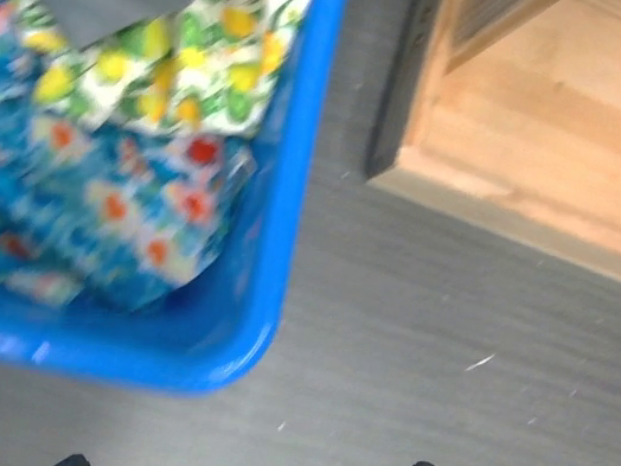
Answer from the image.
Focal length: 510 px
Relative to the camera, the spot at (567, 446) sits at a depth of 46.4 centimeters.
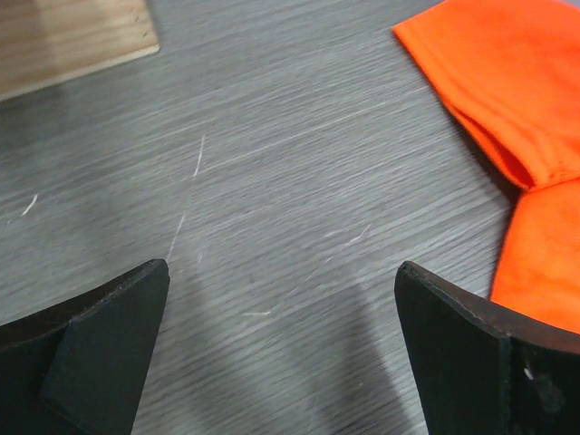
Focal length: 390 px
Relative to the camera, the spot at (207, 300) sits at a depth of 18.2 centimeters.
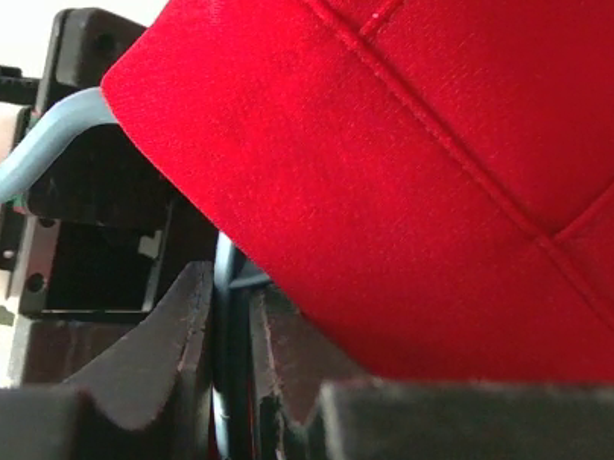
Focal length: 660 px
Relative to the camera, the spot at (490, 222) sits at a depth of 10.5 centimeters.
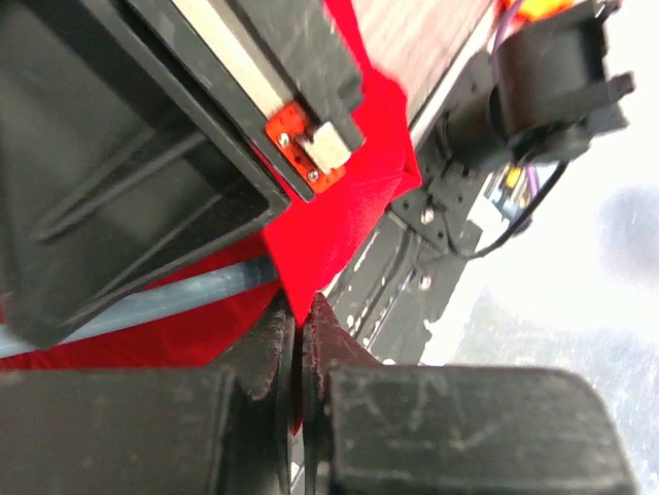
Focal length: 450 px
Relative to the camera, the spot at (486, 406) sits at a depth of 3.8 centimeters.
